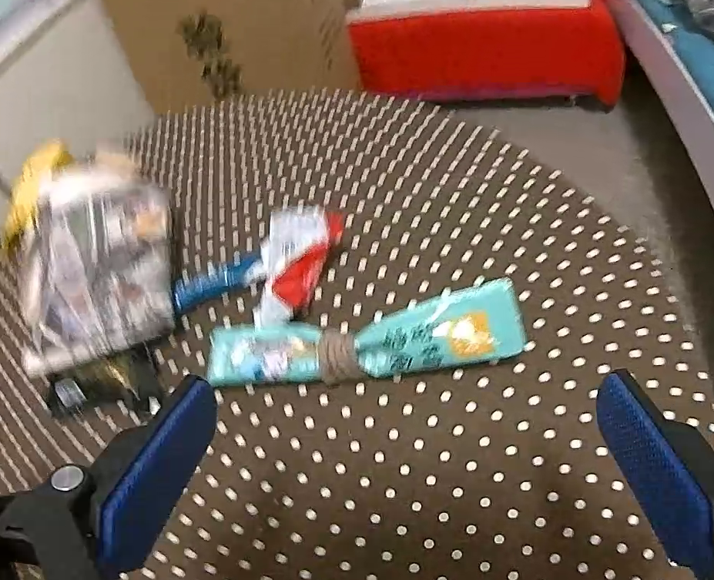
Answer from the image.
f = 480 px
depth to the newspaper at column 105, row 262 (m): 0.247
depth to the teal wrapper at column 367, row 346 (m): 0.200
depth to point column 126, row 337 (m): 0.229
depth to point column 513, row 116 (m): 1.331
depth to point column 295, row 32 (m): 0.874
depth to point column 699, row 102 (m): 0.690
